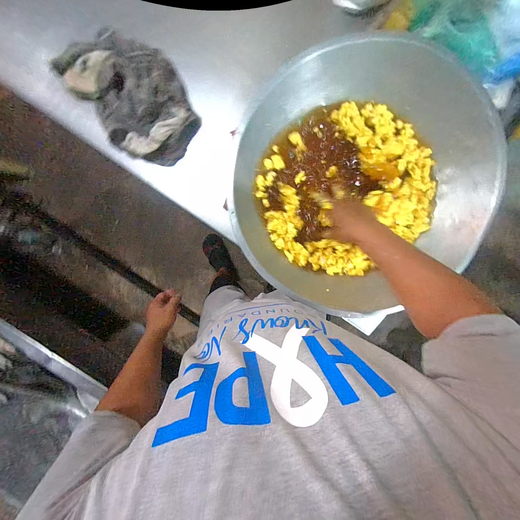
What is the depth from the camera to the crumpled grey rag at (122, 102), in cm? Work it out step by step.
Opposite edges: (75, 42), (173, 166)
True size parallel to the image plane ≈ 32.8 cm
Size in pixels = sqrt((173 - 75)^2 + (166 - 42)^2) = 158 px
Focal length ≈ 230 px
Distance = focal length * true size / size in pixels = 230 * 32.8 / 158 = 47.7 cm
